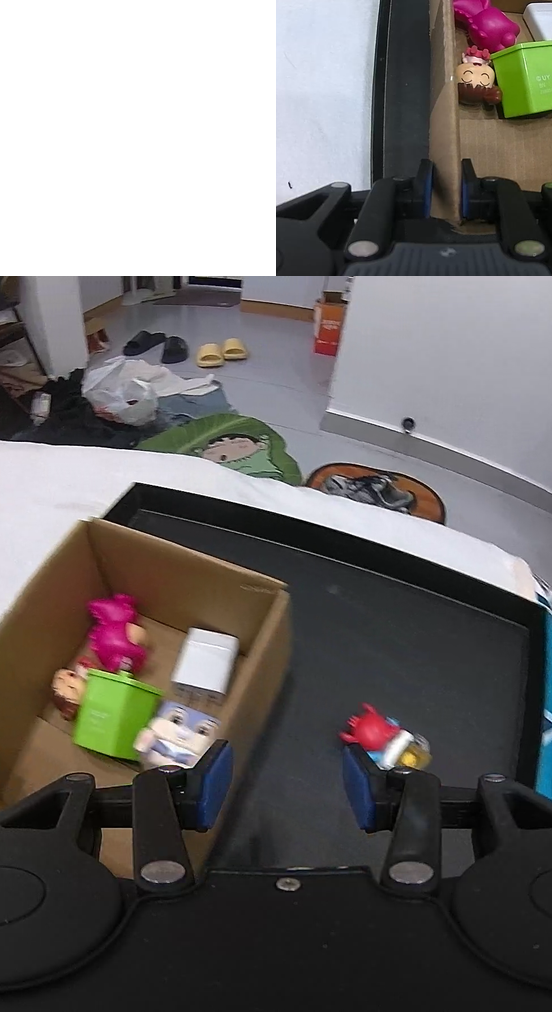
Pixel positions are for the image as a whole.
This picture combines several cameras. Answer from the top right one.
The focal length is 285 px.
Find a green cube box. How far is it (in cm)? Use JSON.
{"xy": [528, 80], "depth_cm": 19.2}
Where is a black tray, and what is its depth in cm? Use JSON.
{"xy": [404, 57], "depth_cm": 25.3}
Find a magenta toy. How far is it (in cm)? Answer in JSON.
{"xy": [484, 25], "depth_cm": 21.9}
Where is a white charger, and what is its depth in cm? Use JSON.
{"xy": [547, 21], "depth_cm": 24.5}
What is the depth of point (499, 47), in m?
0.22
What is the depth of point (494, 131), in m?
0.22
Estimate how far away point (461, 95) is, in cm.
21.5
